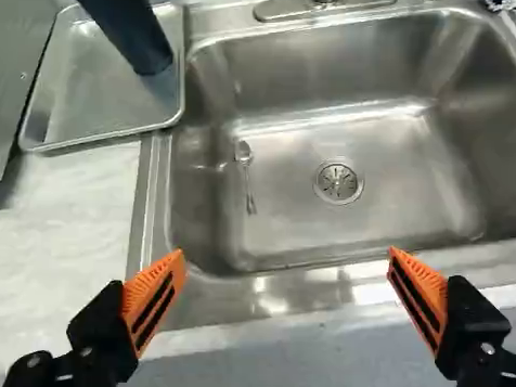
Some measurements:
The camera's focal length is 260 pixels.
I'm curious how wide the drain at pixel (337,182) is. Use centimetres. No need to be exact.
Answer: 10 centimetres
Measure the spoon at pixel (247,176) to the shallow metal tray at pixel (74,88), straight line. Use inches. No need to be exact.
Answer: 13 inches
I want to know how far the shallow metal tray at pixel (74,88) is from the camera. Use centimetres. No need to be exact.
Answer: 42 centimetres
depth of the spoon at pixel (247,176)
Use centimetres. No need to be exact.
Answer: 54 centimetres
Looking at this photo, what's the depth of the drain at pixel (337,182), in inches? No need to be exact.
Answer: 21 inches
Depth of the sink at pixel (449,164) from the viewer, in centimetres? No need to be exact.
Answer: 51 centimetres
